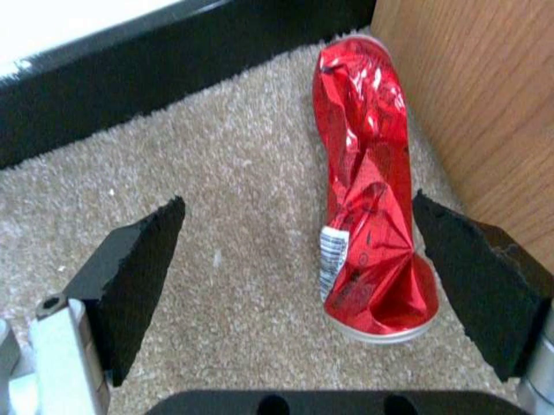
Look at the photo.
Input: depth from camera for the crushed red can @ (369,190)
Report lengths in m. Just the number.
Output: 0.148
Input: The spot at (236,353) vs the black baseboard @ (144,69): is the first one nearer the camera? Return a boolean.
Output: true
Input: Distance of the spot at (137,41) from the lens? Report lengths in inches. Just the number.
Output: 7.1
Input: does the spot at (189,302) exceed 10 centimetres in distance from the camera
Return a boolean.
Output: true
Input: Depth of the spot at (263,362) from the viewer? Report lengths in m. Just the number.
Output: 0.168
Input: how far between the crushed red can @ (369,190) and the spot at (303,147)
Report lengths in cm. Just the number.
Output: 7.6
